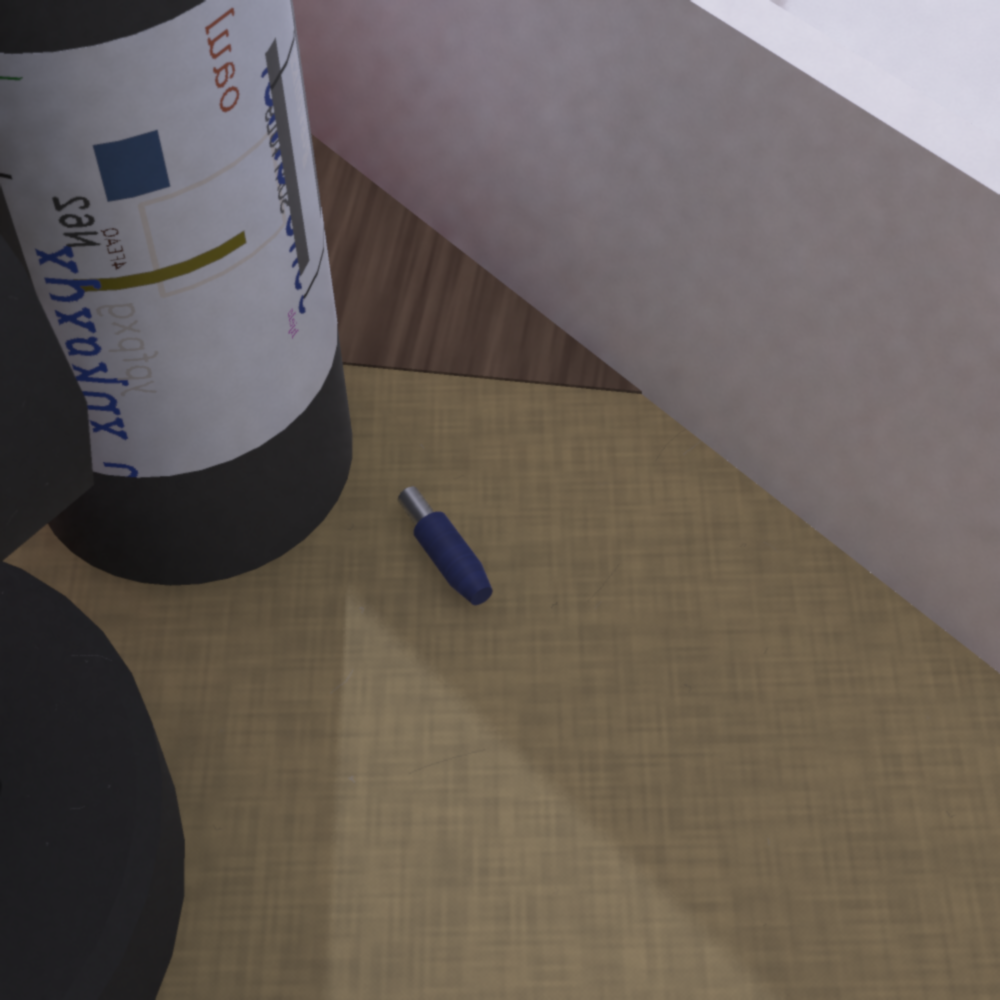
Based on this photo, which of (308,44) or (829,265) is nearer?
(829,265)

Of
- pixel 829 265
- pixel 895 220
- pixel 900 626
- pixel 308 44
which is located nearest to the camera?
pixel 895 220

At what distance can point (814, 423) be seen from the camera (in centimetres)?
39.1

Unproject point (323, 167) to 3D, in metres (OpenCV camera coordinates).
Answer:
(-0.048, -0.090, 0.491)

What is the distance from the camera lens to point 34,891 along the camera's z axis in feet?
1.073

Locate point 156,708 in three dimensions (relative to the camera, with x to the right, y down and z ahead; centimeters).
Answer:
(-7.4, 4.5, 39.0)

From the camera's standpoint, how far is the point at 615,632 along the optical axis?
39.9 centimetres

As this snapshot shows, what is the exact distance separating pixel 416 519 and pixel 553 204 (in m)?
0.081

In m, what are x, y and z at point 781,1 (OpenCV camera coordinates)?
(0.082, -0.145, 0.527)

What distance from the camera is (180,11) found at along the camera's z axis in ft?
0.963

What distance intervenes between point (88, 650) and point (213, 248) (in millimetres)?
85

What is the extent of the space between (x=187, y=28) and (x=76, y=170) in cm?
3.2

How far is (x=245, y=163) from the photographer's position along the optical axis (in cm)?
32.6

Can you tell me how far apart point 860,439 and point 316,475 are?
12.0cm

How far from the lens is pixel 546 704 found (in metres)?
0.389

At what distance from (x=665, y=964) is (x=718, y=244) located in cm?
14.8

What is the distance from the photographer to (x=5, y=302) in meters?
0.237

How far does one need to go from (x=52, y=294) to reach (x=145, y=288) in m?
0.017

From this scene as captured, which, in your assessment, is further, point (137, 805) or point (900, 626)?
point (900, 626)

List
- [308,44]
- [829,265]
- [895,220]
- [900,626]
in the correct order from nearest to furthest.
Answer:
[895,220], [829,265], [900,626], [308,44]

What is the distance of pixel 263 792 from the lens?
1.238 ft

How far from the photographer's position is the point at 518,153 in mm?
422
